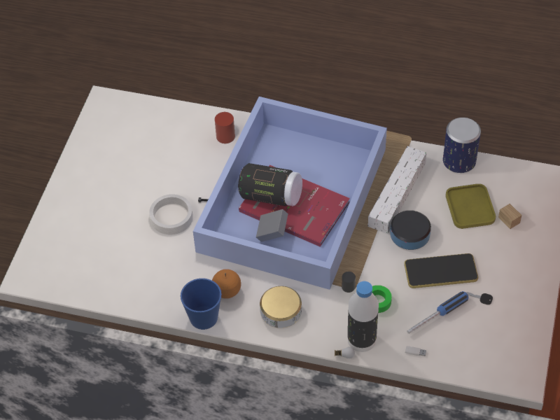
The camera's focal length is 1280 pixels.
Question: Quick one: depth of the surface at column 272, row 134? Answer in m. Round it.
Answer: 2.9 m

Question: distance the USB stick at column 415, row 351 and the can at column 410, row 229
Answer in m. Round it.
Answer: 0.3 m

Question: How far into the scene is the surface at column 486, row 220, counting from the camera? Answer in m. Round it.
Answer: 2.7 m

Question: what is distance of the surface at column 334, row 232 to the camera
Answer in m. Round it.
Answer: 2.7 m

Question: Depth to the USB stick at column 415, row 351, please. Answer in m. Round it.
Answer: 2.5 m

